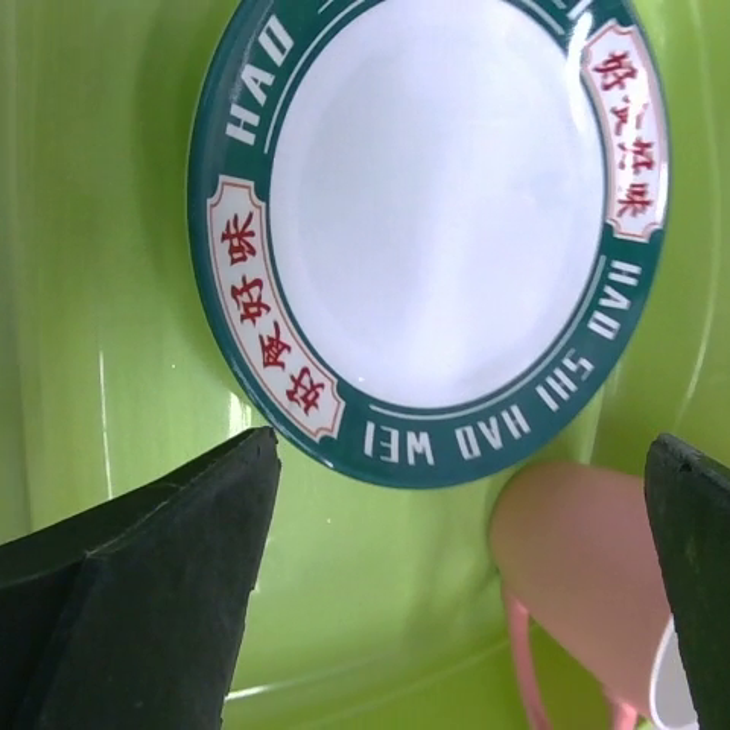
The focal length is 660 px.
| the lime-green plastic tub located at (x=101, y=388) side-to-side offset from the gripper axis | 0.103 m to the left. |
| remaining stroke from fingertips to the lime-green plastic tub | 0.035 m. |
